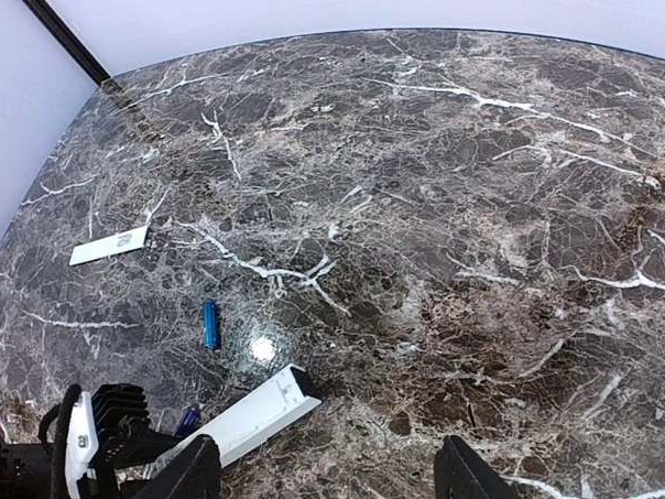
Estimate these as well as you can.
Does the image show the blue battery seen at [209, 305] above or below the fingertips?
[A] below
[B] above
B
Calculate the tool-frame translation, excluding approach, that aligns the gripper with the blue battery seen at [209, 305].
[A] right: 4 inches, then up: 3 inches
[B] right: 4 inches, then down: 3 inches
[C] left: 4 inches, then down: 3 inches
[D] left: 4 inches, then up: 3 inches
C
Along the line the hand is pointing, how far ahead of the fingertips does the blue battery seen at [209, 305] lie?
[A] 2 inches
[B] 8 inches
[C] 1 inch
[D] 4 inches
B
